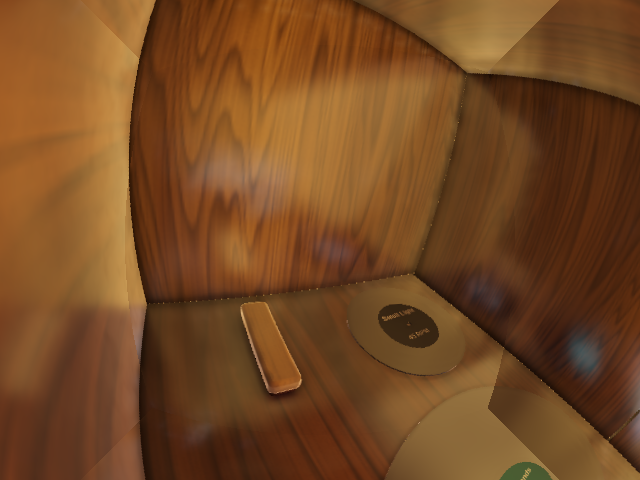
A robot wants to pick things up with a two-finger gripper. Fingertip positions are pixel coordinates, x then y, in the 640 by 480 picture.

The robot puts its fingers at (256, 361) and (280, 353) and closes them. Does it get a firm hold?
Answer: No

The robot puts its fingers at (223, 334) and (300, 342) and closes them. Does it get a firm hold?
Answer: Yes

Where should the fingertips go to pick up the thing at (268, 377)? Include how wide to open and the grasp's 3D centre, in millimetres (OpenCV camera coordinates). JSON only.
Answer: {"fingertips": [[240, 354], [290, 346]], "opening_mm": 52, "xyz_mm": [-53, 109, 225]}

